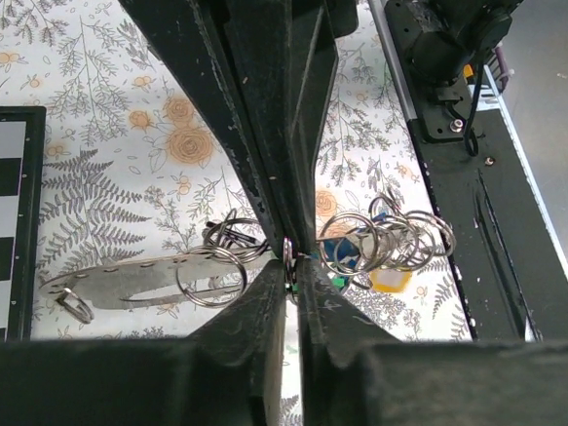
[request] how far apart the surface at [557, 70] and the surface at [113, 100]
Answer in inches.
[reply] 21.2 inches
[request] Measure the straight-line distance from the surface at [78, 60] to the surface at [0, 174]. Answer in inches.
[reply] 5.7 inches
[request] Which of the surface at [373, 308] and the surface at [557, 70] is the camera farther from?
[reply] The surface at [557, 70]
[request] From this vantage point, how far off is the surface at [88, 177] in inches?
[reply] 15.3 inches
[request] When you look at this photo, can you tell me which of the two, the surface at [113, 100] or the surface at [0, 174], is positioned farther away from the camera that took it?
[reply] The surface at [113, 100]
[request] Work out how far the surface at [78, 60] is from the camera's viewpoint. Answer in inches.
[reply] 16.9 inches
